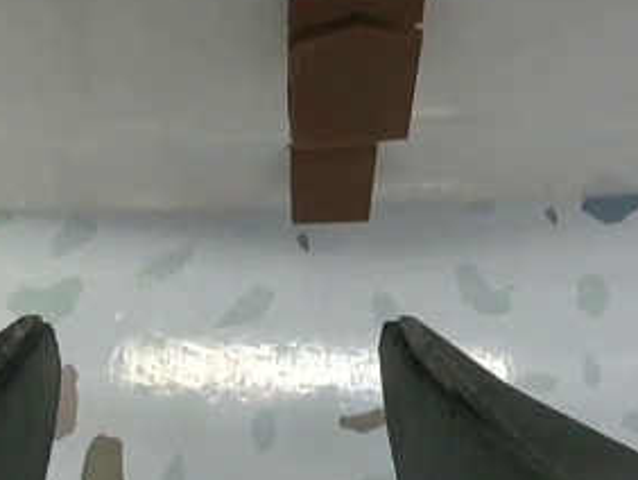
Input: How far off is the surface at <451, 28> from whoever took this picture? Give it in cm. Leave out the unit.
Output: 14.8
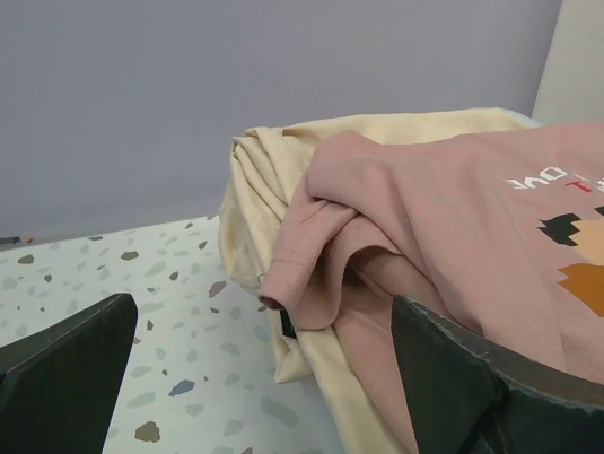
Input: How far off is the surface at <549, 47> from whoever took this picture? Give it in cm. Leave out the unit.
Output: 48.9
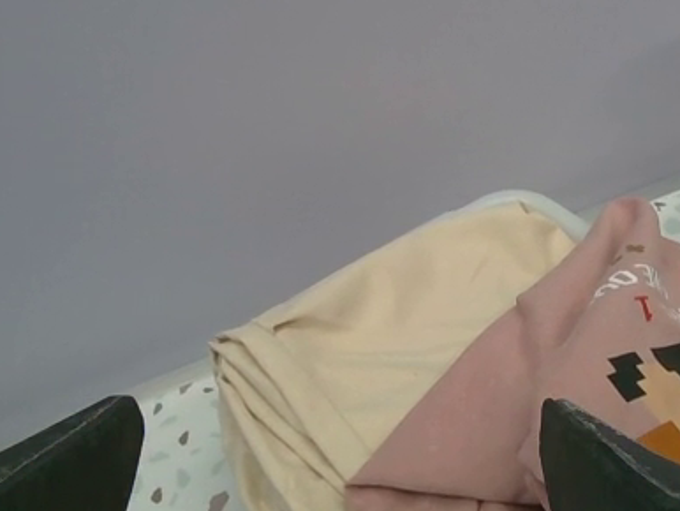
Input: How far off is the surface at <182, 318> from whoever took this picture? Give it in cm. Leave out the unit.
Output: 56.2
